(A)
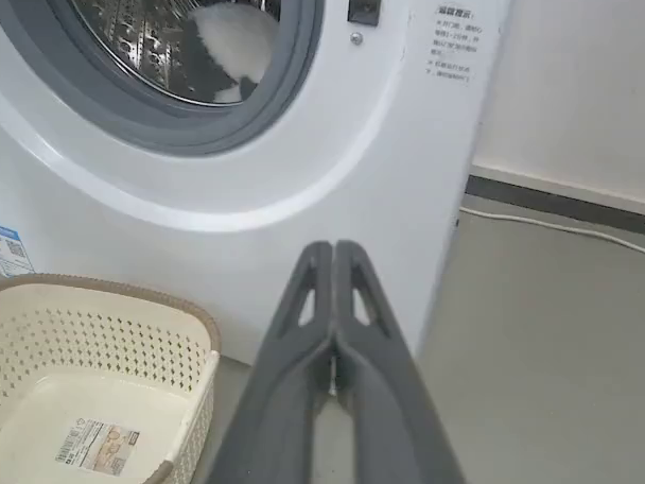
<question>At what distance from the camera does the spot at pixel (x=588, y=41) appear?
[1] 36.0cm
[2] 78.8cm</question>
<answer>2</answer>
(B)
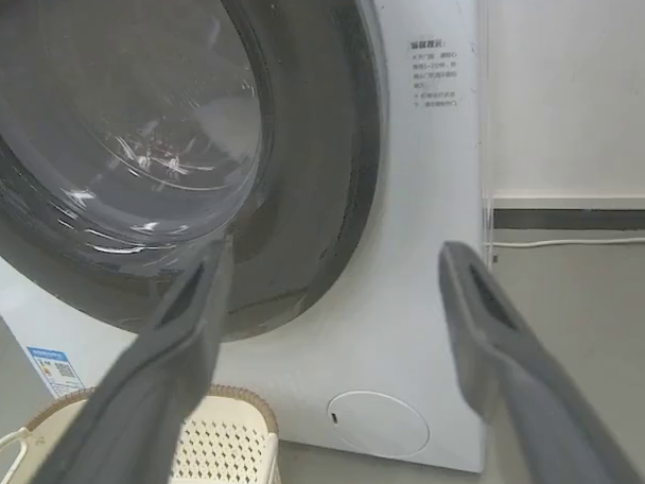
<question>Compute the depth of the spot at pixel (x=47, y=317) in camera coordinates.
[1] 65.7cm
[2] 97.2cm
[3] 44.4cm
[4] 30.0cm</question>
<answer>1</answer>
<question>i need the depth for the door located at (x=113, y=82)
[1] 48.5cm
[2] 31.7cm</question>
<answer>1</answer>
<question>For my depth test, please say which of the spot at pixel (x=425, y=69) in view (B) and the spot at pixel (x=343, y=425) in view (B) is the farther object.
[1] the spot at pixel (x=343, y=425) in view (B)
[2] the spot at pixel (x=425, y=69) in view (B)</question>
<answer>1</answer>
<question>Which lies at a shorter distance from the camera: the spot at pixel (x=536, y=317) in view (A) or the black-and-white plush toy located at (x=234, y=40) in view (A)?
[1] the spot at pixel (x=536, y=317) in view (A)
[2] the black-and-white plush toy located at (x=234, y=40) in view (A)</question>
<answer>2</answer>
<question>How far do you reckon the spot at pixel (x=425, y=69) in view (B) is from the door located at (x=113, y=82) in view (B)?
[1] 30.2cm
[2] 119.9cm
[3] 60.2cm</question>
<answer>1</answer>
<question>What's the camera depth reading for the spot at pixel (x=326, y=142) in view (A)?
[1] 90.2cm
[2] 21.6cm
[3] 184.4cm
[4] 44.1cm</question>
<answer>4</answer>
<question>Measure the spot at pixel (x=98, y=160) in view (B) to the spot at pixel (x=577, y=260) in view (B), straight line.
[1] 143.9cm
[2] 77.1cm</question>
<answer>2</answer>
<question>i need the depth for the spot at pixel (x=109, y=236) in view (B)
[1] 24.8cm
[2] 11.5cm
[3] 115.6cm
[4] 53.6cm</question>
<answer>4</answer>
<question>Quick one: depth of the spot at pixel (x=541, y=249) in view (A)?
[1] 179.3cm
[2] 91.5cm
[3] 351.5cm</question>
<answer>2</answer>
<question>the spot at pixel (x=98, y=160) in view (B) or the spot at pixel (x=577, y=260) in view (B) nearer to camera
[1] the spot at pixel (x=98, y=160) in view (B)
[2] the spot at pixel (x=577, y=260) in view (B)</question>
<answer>1</answer>
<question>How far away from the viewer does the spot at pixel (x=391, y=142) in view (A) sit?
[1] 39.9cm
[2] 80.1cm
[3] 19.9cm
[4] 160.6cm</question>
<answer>1</answer>
